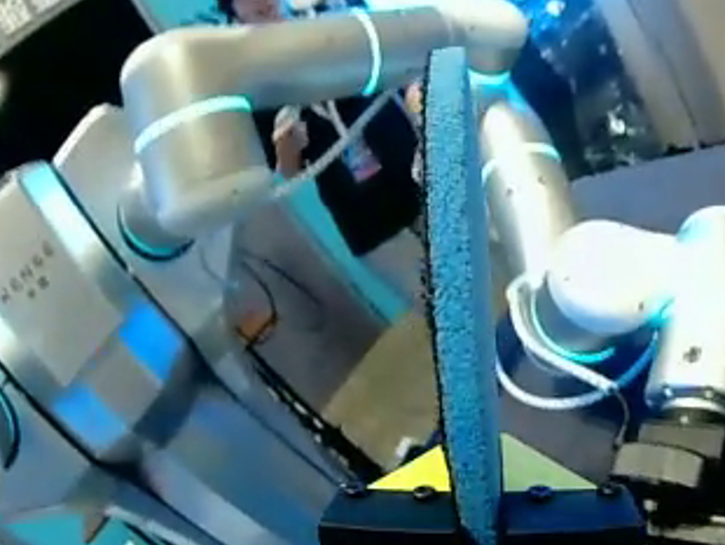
Can you tell me which is farther away, point (x=646, y=373) or point (x=174, y=494)?
Answer:
point (x=174, y=494)
Can you tell me which is farther away, point (x=373, y=328) or point (x=529, y=192)?
Answer:
point (x=373, y=328)
Can you tell me which is farther away, point (x=122, y=536) or point (x=330, y=410)?
Answer:
point (x=330, y=410)
Tell me how far it is between point (x=122, y=536) and point (x=373, y=328). No need to be exact.
Answer:
1.8 meters
